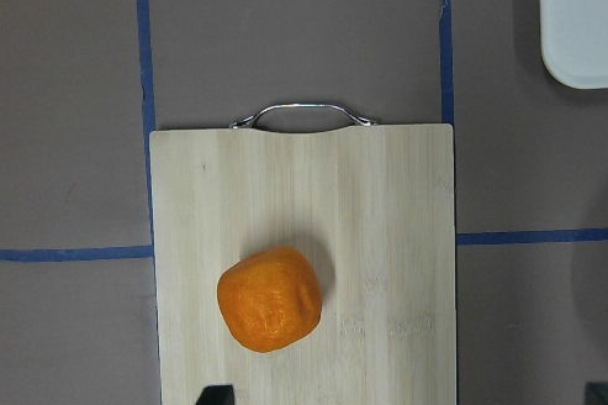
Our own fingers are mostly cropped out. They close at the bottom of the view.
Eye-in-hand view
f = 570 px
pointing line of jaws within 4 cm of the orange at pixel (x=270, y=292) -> no
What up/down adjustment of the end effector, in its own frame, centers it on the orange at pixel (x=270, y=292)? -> 3.5 cm down
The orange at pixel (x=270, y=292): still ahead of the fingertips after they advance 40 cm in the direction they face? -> no
